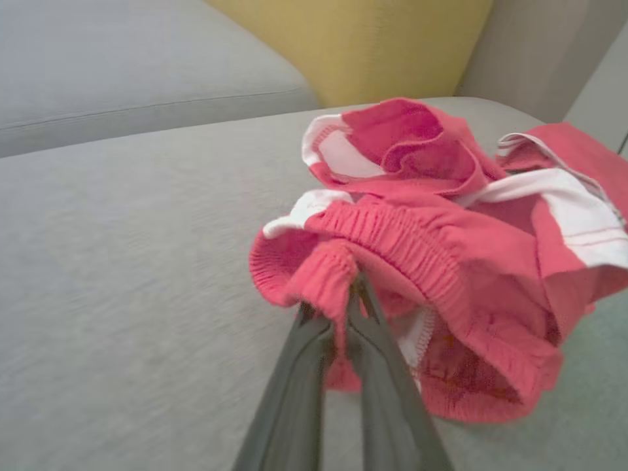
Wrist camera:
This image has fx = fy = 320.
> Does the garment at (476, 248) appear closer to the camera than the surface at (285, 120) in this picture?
yes
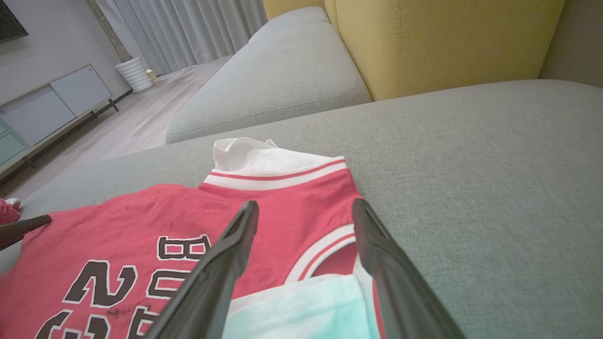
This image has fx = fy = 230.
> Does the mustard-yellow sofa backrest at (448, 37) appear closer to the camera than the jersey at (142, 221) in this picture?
no
